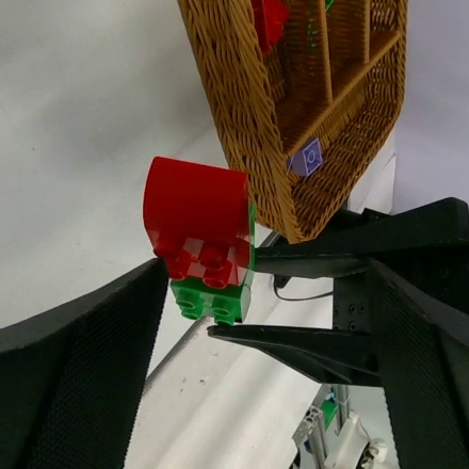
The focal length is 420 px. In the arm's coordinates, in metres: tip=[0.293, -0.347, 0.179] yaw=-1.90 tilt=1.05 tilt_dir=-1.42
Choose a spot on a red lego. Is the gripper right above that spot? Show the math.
Red lego: at (195, 205)
Where the gripper would land: (19, 171)
Offset right in the picture ~ -0.014 m (measured in the arm's xy plane; from this camera angle, the point appears right of the landing spot)
Offset up in the picture ~ 0.026 m (measured in the arm's xy plane; from this camera angle, the point appears below the landing spot)
Picture right, in the arm's axes = (cos(yaw), sin(yaw)) = (cos(-1.90), sin(-1.90)) = (-0.323, -0.946)
Picture up, in the arm's axes = (-sin(yaw), cos(yaw)) = (0.946, -0.323)
Move = offset right * picture right + offset up * picture up = -0.014 * (-0.323, -0.946) + 0.026 * (0.946, -0.323) = (0.029, 0.005) m
Target = tip + move = (0.293, -0.347) + (0.029, 0.005) = (0.322, -0.342) m
Length of the move = sqrt(0.029**2 + 0.005**2) = 0.029 m
Lined up (within 0.02 m)? 0.029 >= 0.02, so no
